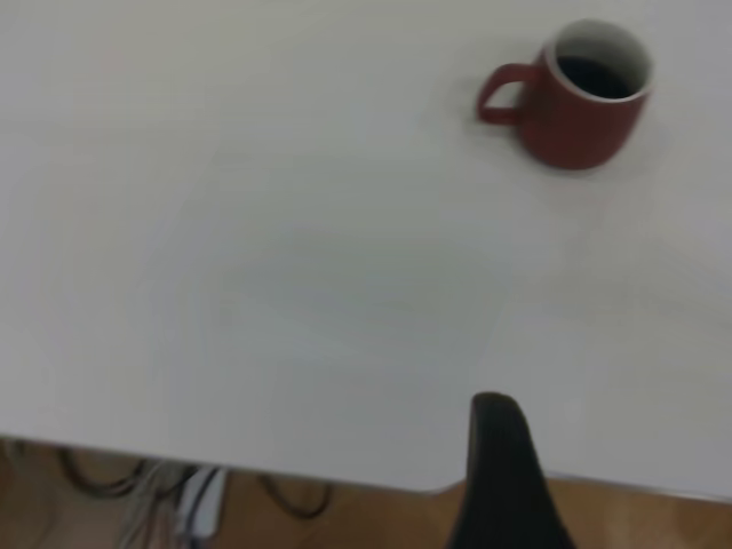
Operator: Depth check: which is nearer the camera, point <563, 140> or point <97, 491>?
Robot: Point <563, 140>
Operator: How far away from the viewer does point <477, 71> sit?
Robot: 61.2cm
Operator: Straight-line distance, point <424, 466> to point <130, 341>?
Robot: 22.2cm
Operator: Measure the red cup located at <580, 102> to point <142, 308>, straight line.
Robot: 34.4cm
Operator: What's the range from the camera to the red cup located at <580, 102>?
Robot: 49.6cm
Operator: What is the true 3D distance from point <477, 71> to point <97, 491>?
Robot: 107.4cm
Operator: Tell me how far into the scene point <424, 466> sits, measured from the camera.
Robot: 47.0cm
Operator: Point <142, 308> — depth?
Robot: 50.5cm
